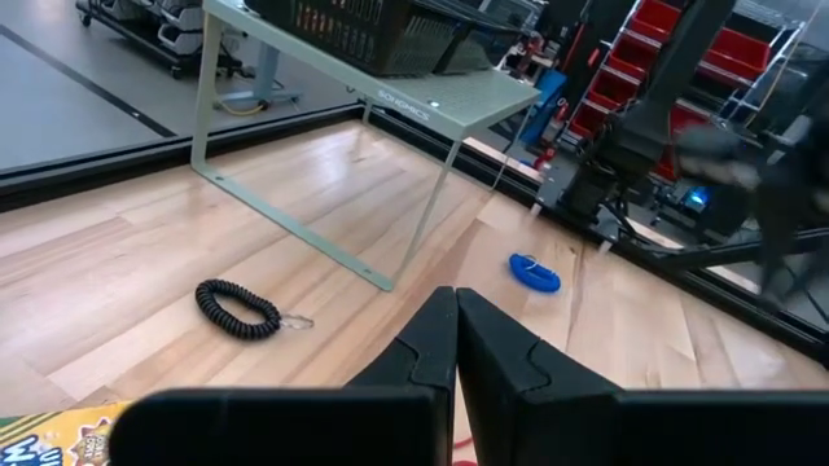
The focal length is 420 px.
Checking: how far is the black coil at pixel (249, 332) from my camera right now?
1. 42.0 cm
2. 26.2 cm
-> 2. 26.2 cm
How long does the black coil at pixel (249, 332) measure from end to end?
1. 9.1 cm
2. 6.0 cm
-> 2. 6.0 cm
